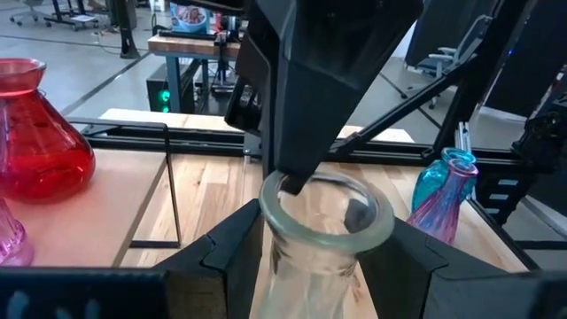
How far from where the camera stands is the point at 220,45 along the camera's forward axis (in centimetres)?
141.4

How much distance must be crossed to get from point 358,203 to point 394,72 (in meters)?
4.813

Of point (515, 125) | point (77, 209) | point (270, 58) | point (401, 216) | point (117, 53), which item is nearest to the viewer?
point (270, 58)

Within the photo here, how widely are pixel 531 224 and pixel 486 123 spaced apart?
1790 millimetres

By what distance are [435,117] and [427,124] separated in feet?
0.832

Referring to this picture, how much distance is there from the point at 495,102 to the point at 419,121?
1.202m

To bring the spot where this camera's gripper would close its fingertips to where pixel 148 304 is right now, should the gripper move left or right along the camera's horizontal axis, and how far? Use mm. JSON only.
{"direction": "left", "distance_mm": 27}

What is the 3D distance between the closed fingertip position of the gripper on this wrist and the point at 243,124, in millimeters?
110

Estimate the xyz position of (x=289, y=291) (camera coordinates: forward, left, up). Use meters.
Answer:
(0.088, -0.001, -0.040)

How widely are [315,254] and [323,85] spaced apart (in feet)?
0.179

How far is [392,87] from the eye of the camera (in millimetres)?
3931

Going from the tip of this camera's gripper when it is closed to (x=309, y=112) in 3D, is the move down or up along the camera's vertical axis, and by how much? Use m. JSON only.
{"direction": "up", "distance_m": 0.035}

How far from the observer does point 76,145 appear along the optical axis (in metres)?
0.230

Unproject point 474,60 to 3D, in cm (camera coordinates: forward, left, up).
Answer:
(50.4, -33.5, 18.0)

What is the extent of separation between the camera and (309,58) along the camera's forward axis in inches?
3.81

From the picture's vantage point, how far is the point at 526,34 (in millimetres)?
2986

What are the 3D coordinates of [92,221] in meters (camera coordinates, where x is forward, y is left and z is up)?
(0.216, 0.147, -0.046)

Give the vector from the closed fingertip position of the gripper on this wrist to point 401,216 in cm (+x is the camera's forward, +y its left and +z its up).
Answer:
(37.2, -18.6, -7.3)

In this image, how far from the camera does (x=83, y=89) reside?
2.914 m

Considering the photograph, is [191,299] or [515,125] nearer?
[191,299]

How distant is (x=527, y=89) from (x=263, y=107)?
13.762 feet

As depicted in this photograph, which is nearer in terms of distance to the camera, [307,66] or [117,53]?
[307,66]

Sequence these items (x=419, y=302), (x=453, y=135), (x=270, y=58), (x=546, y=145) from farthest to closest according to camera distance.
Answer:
(x=546, y=145)
(x=453, y=135)
(x=270, y=58)
(x=419, y=302)

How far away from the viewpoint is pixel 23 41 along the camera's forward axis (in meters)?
4.035

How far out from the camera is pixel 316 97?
95 millimetres

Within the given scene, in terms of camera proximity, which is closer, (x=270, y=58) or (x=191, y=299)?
(x=191, y=299)

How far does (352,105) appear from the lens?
9.8 centimetres
